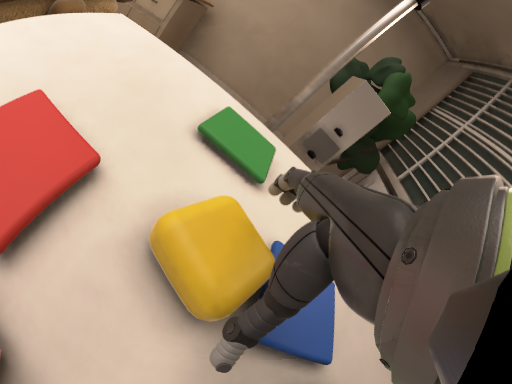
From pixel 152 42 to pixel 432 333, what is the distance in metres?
0.59

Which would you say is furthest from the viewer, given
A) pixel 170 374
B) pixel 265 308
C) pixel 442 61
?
pixel 442 61

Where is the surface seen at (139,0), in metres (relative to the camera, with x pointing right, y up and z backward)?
(-1.238, 2.035, -1.377)

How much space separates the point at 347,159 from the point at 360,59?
1519 millimetres

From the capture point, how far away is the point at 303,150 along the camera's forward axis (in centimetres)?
83.0

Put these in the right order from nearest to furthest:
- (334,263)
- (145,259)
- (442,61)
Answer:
1. (334,263)
2. (145,259)
3. (442,61)

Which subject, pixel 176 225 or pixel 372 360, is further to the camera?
pixel 372 360

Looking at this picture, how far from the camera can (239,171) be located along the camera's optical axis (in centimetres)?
32.3

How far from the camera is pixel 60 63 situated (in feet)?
0.57

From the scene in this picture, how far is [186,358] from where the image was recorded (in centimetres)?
12.8

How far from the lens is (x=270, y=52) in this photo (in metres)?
2.19

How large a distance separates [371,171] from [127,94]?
1.60 meters

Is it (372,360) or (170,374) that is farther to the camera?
(372,360)

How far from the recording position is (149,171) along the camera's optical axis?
21.0cm

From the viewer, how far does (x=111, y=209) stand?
0.16 metres

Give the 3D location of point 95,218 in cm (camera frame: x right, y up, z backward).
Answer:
(-13.4, -2.2, -14.3)

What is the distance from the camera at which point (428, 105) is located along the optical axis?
145.8 cm

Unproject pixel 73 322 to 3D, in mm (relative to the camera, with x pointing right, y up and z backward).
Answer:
(-125, -89, -88)

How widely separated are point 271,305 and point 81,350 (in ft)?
0.45

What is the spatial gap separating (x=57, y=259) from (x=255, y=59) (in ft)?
8.98

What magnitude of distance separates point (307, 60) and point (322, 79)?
183.0 cm

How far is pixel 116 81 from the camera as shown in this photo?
241 mm
